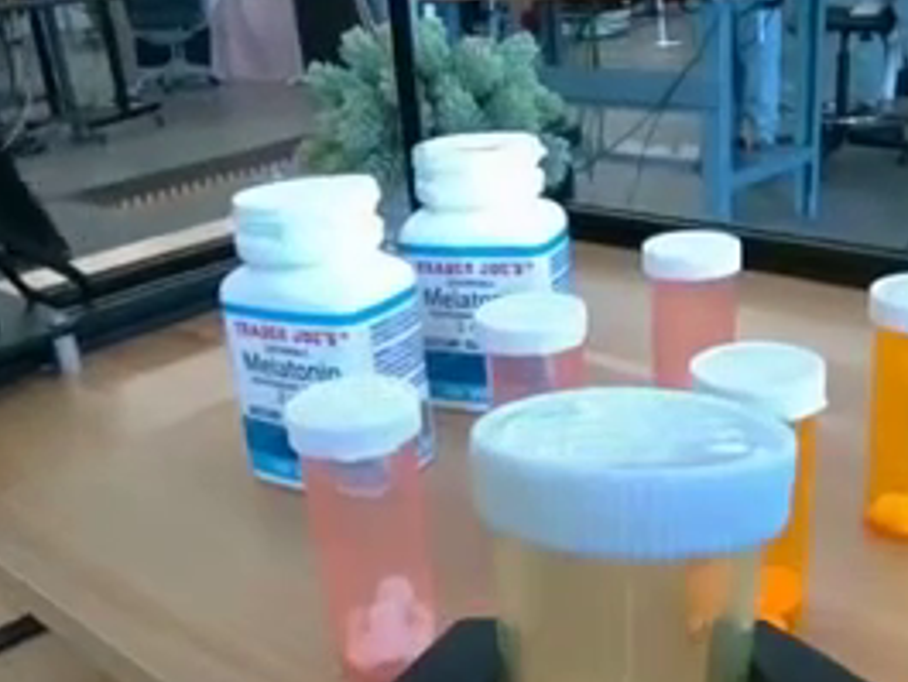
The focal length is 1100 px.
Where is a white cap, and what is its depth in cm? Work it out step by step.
Position in the image: (625, 471)
Opposite edges: (474, 474), (793, 474)
Apparent span = 793 - 474 = 319 px
Actual span ≈ 2.4 cm
Depth = focal length * actual span / apparent span = 1100 * 2.4 / 319 = 8.3 cm
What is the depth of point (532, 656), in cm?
8.7
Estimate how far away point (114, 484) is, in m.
0.33
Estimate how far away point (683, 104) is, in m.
4.44
